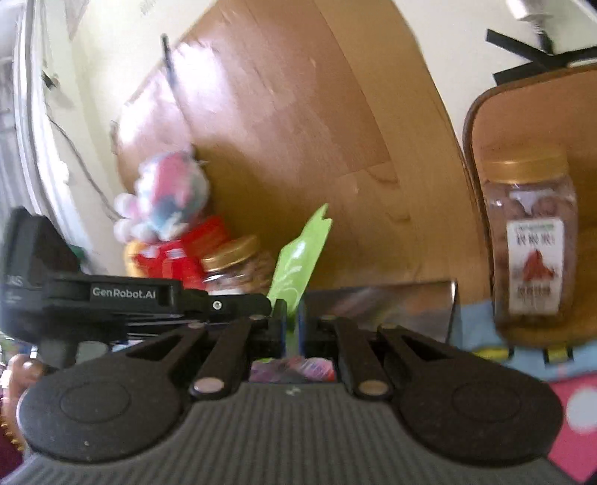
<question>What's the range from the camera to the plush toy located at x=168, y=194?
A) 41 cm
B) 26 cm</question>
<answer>A</answer>
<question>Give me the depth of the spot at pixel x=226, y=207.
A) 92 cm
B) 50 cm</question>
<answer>B</answer>
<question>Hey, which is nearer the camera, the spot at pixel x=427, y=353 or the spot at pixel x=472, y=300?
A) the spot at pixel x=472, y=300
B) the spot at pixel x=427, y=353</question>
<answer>B</answer>
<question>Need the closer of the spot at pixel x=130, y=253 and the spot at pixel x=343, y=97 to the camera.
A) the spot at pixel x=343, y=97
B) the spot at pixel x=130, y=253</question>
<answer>A</answer>
